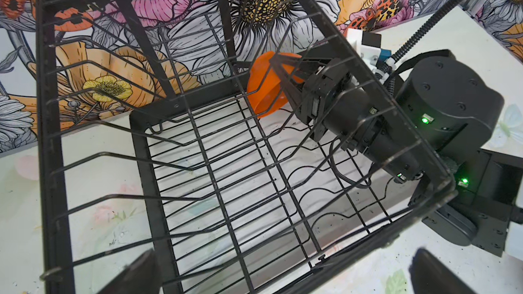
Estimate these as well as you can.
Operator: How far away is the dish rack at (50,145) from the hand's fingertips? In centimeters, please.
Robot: Roughly 14.7 centimeters.
